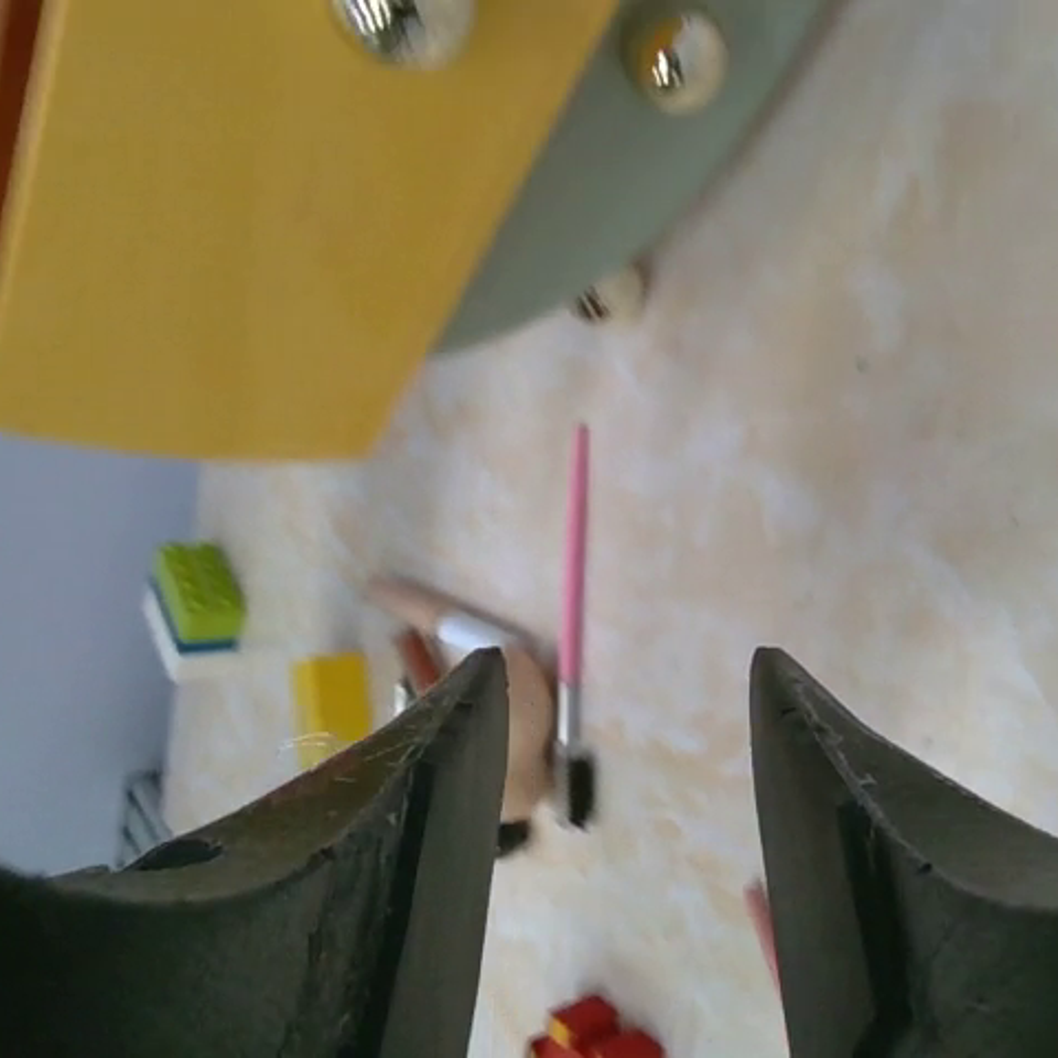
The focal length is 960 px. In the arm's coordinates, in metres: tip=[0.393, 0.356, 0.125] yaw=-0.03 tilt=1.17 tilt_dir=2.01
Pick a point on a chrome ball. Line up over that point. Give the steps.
Chrome ball: at (677, 56)
Where the gripper would land: (965, 653)
Offset right in the image ≈ -0.027 m
Offset up in the image ≈ 0.129 m
Image right, in the arm's axes = (cos(yaw), sin(yaw)) = (cos(-0.03), sin(-0.03)) = (1.000, -0.030)
Image up, in the arm's axes = (-sin(yaw), cos(yaw)) = (0.030, 1.000)
Move = offset right * image right + offset up * image up = -0.027 * (1.000, -0.030) + 0.129 * (0.030, 1.000) = (-0.023, 0.130) m
Target = tip + move = (0.393, 0.356) + (-0.023, 0.130) = (0.370, 0.486) m
Distance to move = sqrt((-0.023)^2 + 0.130^2) = 0.132 m
Lined up already (within 0.02 m)? 0.132 >= 0.02, so no
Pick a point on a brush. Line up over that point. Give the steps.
Brush: at (574, 754)
Where the gripper would land: (965, 653)
Offset right in the image ≈ -0.143 m
Offset up in the image ≈ -0.037 m
Image right, in the arm's axes = (cos(yaw), sin(yaw)) = (cos(-0.03), sin(-0.03)) = (1.000, -0.030)
Image up, in the arm's axes = (-sin(yaw), cos(yaw)) = (0.030, 1.000)
Move = offset right * image right + offset up * image up = -0.143 * (1.000, -0.030) + (-0.037) * (0.030, 1.000) = (-0.144, -0.033) m
Target = tip + move = (0.393, 0.356) + (-0.144, -0.033) = (0.249, 0.323) m
Distance to move = sqrt((-0.144)^2 + (-0.033)^2) = 0.148 m
Lined up already (within 0.02 m)? 0.148 >= 0.02, so no
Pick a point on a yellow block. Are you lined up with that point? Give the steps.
Yellow block: at (327, 677)
Where the gripper would land: (965, 653)
Offset right in the image ≈ -0.294 m
Offset up in the image ≈ -0.018 m
Image right, in the arm's axes = (cos(yaw), sin(yaw)) = (cos(-0.03), sin(-0.03)) = (1.000, -0.030)
Image up, in the arm's axes = (-sin(yaw), cos(yaw)) = (0.030, 1.000)
Move = offset right * image right + offset up * image up = -0.294 * (1.000, -0.030) + (-0.018) * (0.030, 1.000) = (-0.295, -0.009) m
Target = tip + move = (0.393, 0.356) + (-0.295, -0.009) = (0.098, 0.347) m
Distance to move = sqrt((-0.295)^2 + (-0.009)^2) = 0.295 m
Lined up (within 0.02 m)? 0.295 >= 0.02, so no
